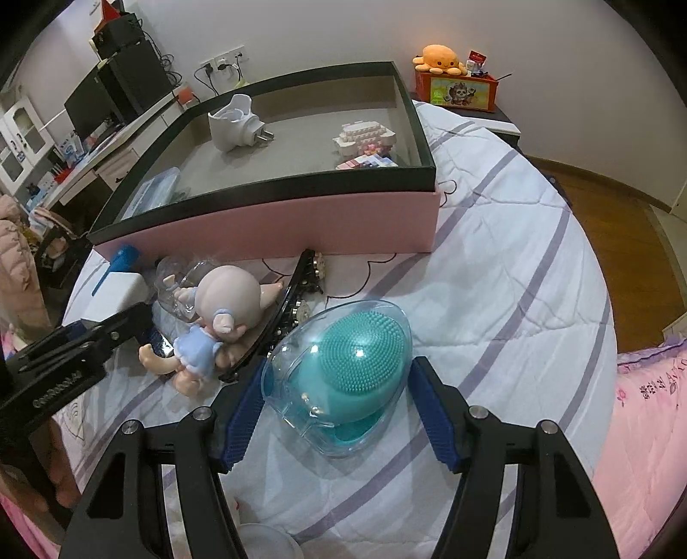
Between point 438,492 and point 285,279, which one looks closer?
point 438,492

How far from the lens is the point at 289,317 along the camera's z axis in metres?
0.137

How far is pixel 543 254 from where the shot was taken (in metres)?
0.131

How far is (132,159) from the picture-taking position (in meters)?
0.728

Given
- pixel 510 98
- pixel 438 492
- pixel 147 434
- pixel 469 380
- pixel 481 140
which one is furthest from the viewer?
pixel 510 98

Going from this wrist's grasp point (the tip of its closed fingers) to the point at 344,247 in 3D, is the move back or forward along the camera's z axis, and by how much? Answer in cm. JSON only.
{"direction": "forward", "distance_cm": 2.2}

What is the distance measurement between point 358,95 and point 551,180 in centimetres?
149.7

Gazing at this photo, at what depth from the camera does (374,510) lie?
8.9cm

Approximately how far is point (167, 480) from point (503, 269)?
23.8 cm

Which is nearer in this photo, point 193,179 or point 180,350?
point 180,350

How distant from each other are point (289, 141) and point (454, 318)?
229 millimetres

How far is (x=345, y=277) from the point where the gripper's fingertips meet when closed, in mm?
50

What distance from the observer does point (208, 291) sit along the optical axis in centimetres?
12.5

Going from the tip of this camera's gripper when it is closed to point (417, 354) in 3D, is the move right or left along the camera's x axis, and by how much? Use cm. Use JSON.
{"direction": "right", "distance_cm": 3.7}

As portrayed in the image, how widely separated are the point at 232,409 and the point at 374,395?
0.170 feet

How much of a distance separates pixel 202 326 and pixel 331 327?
0.259ft

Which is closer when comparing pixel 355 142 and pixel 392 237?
pixel 392 237

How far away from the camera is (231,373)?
0.428ft

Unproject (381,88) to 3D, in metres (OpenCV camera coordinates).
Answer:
(0.051, -0.236, 0.233)

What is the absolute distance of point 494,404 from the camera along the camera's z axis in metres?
0.101

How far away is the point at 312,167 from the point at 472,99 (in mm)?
1047

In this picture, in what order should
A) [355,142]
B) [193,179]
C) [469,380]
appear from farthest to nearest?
[193,179] > [355,142] > [469,380]

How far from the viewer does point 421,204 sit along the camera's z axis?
4.62 inches

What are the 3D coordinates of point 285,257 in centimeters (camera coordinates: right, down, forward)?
(-3.3, -2.4, 16.5)

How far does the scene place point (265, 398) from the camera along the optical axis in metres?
0.104

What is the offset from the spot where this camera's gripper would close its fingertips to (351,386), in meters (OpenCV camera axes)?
(0.004, -0.002, -0.034)

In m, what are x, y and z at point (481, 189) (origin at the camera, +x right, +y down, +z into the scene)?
(0.106, -0.077, 0.164)
